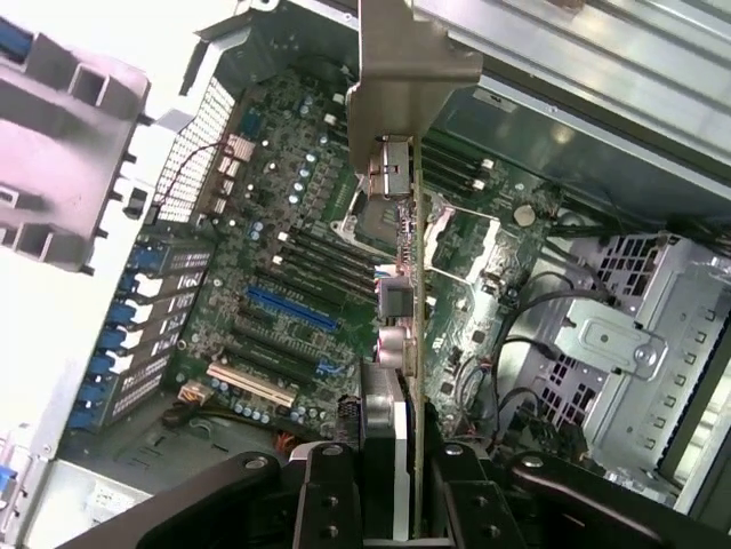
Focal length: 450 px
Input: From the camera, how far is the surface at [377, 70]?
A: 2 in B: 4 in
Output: B
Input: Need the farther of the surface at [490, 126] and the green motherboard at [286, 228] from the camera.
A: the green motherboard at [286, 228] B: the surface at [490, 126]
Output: A
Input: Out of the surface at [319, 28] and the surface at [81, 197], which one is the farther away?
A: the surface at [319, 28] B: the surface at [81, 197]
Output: B
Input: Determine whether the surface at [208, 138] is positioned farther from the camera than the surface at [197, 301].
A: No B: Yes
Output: A
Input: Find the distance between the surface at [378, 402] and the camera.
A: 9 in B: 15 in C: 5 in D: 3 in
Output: C
